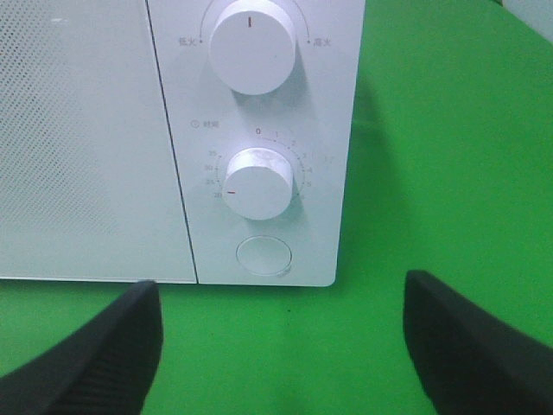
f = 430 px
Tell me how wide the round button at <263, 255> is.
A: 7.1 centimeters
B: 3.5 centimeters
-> B: 3.5 centimeters
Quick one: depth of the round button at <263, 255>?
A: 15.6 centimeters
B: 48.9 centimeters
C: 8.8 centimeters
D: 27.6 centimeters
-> D: 27.6 centimeters
